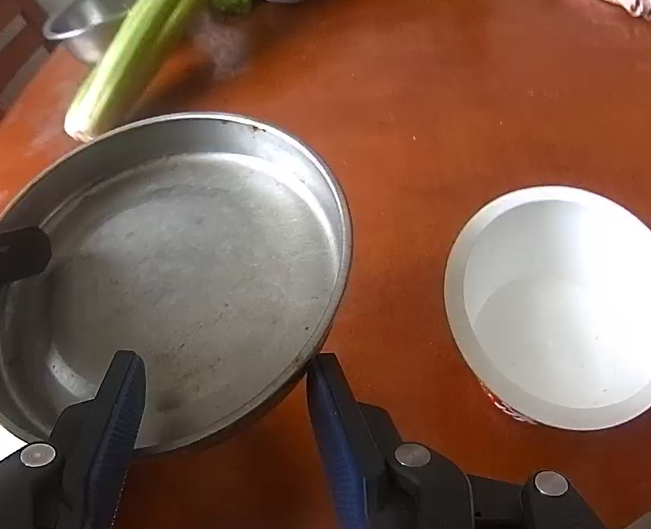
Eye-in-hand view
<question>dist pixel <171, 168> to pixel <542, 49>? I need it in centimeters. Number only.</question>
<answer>34.2</answer>
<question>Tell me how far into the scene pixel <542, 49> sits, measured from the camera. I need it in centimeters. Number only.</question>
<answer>35.3</answer>
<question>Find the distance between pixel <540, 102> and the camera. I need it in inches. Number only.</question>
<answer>12.3</answer>
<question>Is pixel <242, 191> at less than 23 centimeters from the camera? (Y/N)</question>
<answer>Y</answer>
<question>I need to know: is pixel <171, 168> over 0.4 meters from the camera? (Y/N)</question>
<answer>N</answer>
